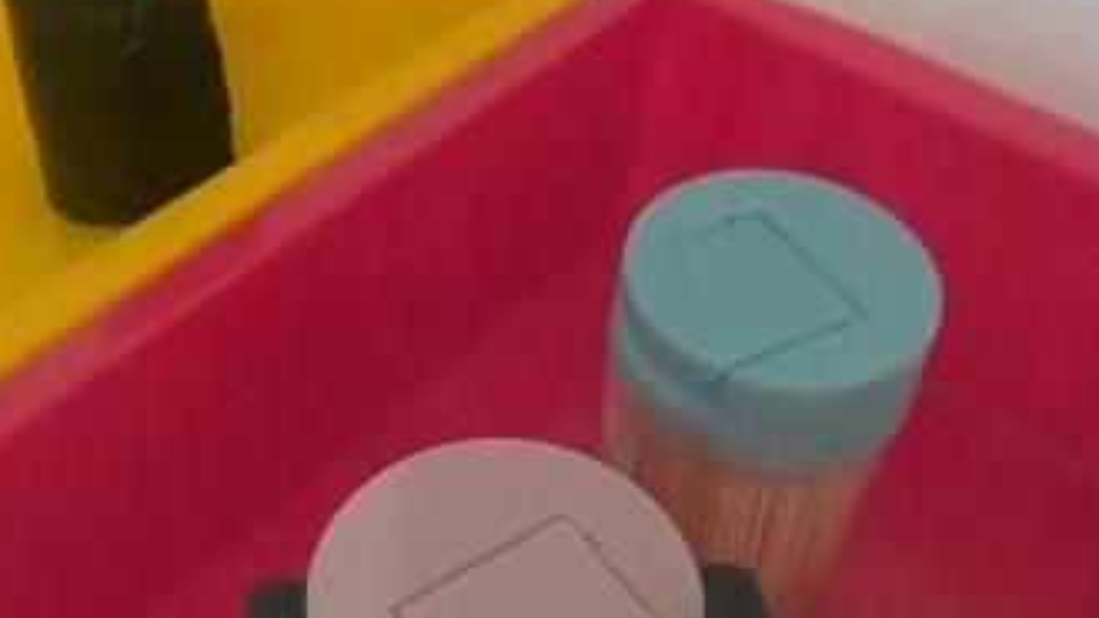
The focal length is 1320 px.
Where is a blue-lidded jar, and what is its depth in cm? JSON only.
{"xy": [773, 312], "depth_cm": 19.7}
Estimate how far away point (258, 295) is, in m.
0.227
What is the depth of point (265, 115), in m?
0.358
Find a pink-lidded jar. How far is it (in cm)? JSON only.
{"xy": [502, 612], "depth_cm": 16.0}
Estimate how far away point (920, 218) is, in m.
0.272
